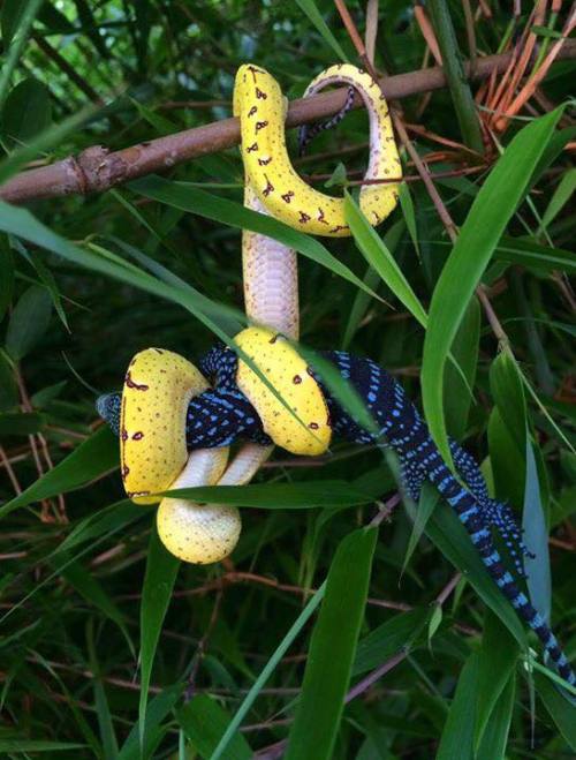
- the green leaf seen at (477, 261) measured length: 17.0 cm.
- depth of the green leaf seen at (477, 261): 68.2 cm.
